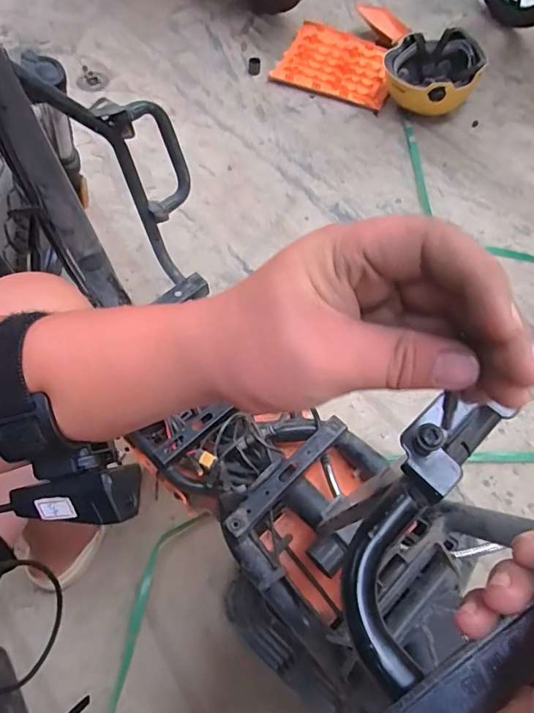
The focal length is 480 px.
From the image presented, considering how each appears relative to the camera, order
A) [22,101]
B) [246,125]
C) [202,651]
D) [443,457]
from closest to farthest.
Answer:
1. [443,457]
2. [22,101]
3. [202,651]
4. [246,125]

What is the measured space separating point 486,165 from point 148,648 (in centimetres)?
131.8

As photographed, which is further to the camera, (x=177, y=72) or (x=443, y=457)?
(x=177, y=72)

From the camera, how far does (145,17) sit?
1.474m

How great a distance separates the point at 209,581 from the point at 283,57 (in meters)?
1.403

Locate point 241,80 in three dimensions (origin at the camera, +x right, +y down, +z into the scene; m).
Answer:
(-0.073, -0.802, 1.383)

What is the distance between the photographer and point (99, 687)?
0.687 meters

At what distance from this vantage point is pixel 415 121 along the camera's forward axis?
1305 mm

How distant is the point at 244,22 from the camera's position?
1.483 meters

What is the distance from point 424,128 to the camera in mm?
1294

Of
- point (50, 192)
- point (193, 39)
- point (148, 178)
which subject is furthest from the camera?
point (193, 39)

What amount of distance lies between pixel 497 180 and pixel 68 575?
51.20 inches

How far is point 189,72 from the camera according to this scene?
1.438 m

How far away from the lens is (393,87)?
4.146 feet

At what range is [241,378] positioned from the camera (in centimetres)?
20.1

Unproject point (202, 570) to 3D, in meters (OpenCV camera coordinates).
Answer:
(-0.107, 0.354, 0.787)

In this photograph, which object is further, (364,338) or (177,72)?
(177,72)

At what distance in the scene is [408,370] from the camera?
18.4cm

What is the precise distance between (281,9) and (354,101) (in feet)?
1.447

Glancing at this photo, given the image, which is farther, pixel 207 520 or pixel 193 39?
pixel 193 39

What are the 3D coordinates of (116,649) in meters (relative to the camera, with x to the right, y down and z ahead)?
(-0.226, 0.440, 0.713)

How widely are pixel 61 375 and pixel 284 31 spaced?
160.9 cm

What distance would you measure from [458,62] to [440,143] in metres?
0.233
